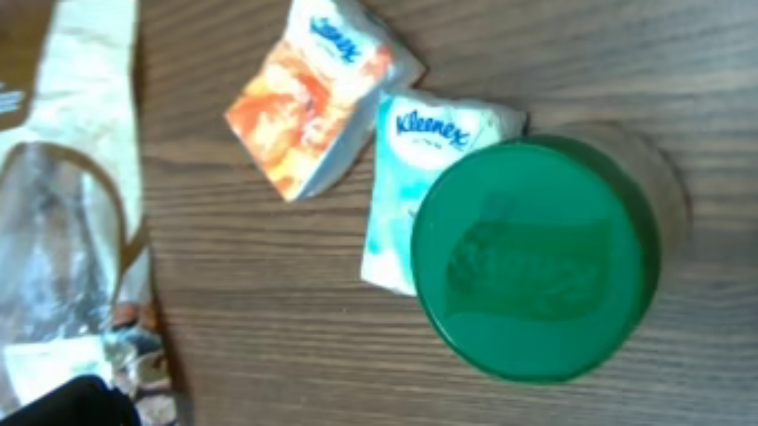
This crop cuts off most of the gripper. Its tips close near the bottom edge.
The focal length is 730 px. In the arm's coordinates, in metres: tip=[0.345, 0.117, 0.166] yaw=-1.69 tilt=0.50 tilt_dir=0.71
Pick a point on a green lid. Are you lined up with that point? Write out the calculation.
Green lid: at (536, 244)
Spot straight below the gripper: (614, 257)
Gap right in the picture ~ -0.020 m
Gap up in the picture ~ 0.002 m
Picture right, in the arm's axes = (cos(yaw), sin(yaw)) = (cos(-1.69), sin(-1.69)) = (-0.119, -0.993)
Picture up, in the arm's axes = (-sin(yaw), cos(yaw)) = (0.993, -0.119)
Move = gap right * picture right + gap up * picture up = -0.020 * (-0.119, -0.993) + 0.002 * (0.993, -0.119) = (0.004, 0.020) m
Target = tip + move = (0.345, 0.117) + (0.004, 0.020) = (0.349, 0.137) m
Length of the move = sqrt(0.004**2 + 0.020**2) = 0.02040 m
Lined up (within 0.02 m)? 0.02040 >= 0.02, so no
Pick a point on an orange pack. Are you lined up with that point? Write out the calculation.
Orange pack: at (337, 59)
Spot straight below the gripper: (614, 257)
Gap right in the picture ~ -0.115 m
Gap up in the picture ~ 0.052 m
Picture right, in the arm's axes = (cos(yaw), sin(yaw)) = (cos(-1.69), sin(-1.69)) = (-0.119, -0.993)
Picture up, in the arm's axes = (-sin(yaw), cos(yaw)) = (0.993, -0.119)
Move = gap right * picture right + gap up * picture up = -0.115 * (-0.119, -0.993) + 0.052 * (0.993, -0.119) = (0.065, 0.108) m
Target = tip + move = (0.345, 0.117) + (0.065, 0.108) = (0.410, 0.225) m
Length of the move = sqrt(0.065**2 + 0.108**2) = 0.126 m
Lined up (within 0.02 m)? 0.126 >= 0.02, so no
